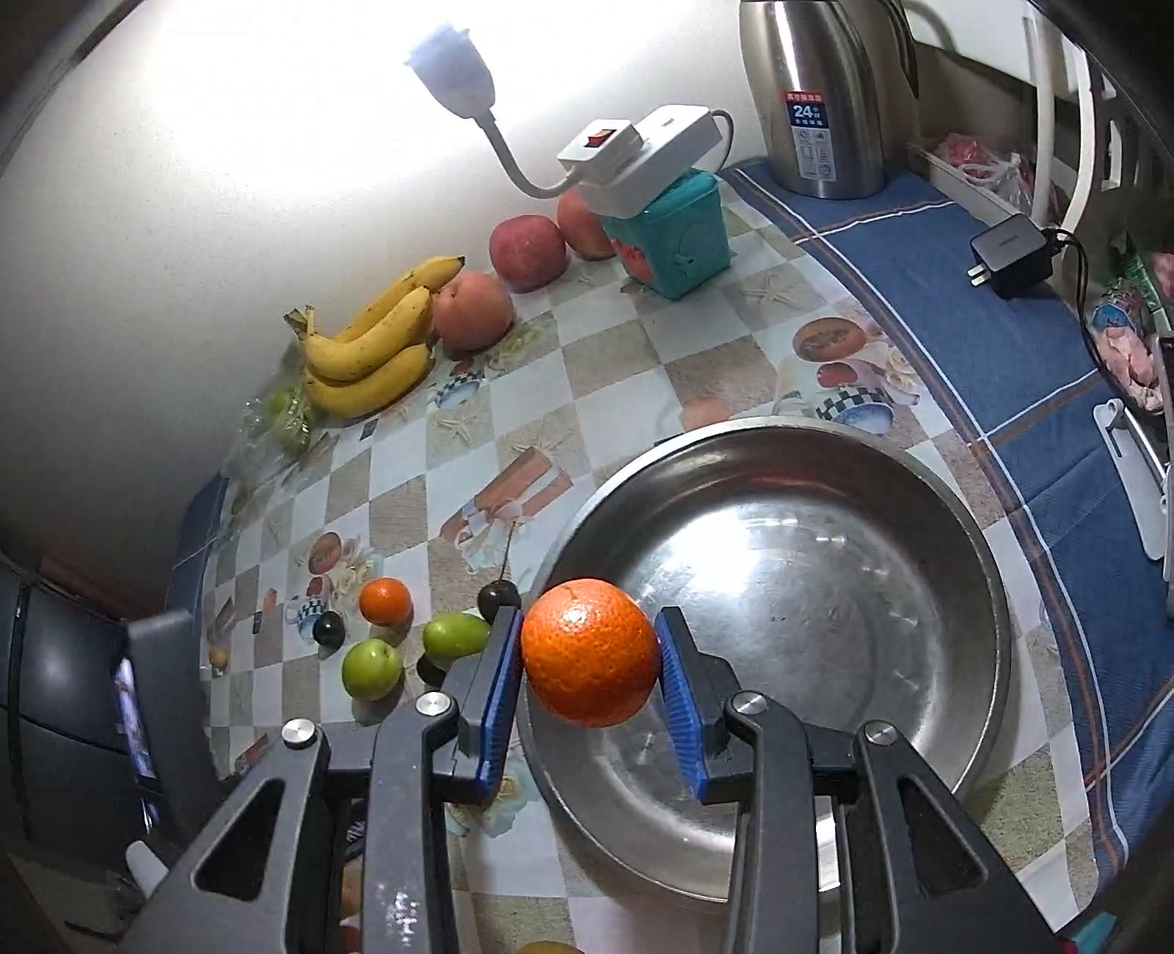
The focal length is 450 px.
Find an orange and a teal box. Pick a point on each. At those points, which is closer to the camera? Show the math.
Orange: at (588, 643), depth: about 10.1 cm
Teal box: at (670, 246), depth: about 27.8 cm
Compare the depths: 10.1 < 27.8
Closer to the camera: orange
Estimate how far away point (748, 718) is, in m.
0.07
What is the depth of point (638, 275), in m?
0.33
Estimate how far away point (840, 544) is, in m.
0.20
